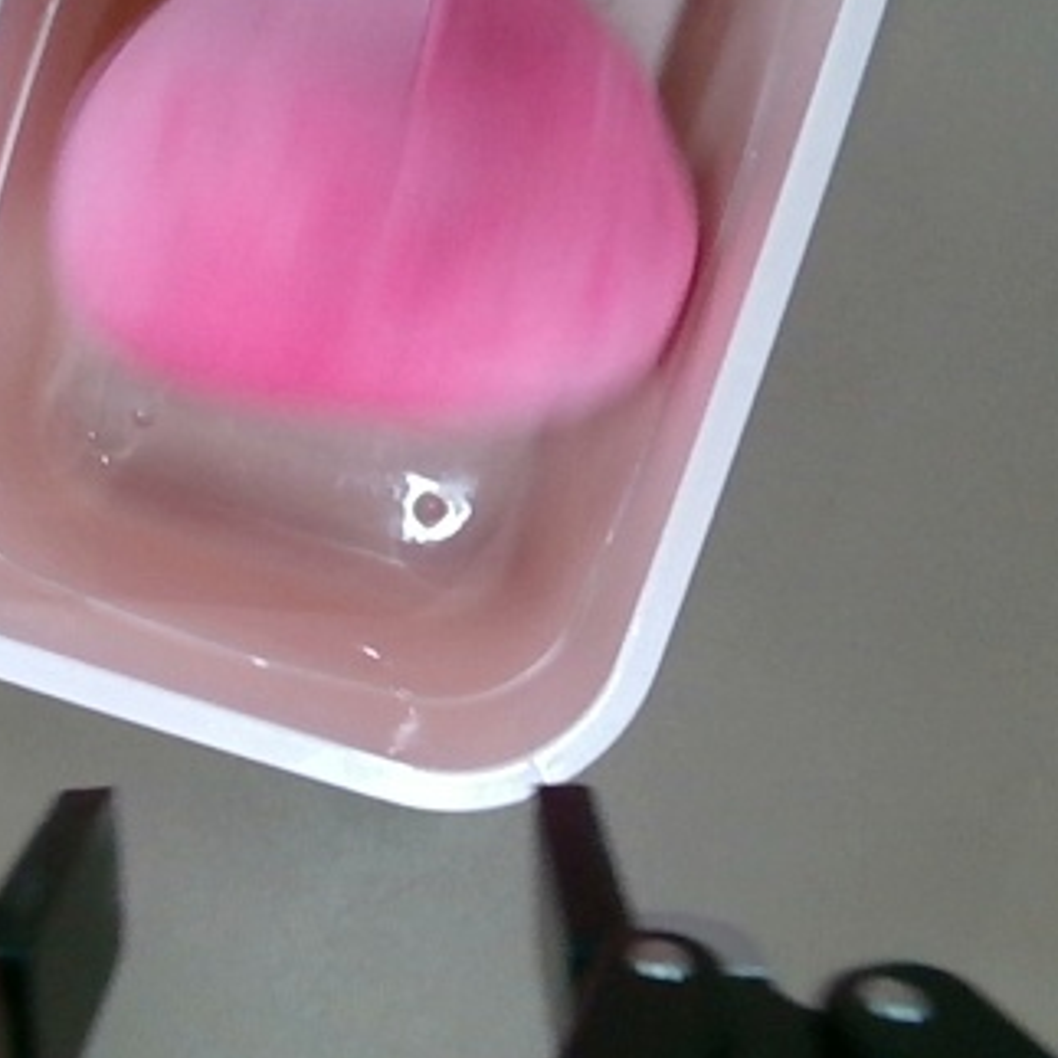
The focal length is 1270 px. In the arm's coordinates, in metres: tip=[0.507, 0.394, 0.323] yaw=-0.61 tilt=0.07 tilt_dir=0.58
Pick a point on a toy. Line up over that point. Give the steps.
Toy: pixel (375, 181)
Where the gripper would land: (350, 499)
Offset right in the picture ~ 0.009 m
Offset up in the picture ~ 0.102 m
Picture right, in the arm's axes = (cos(yaw), sin(yaw)) = (cos(-0.61), sin(-0.61)) = (0.820, -0.573)
Picture up, in the arm's axes = (-sin(yaw), cos(yaw)) = (0.573, 0.820)
Move = offset right * picture right + offset up * picture up = 0.009 * (0.820, -0.573) + 0.102 * (0.573, 0.820) = (0.066, 0.078) m
New position = tip + move = (0.507, 0.394) + (0.066, 0.078) = (0.573, 0.472) m
Length of the move = sqrt(0.066**2 + 0.078**2) = 0.102 m
Lined up to begin with (within 0.02 m)? 0.102 >= 0.02, so no
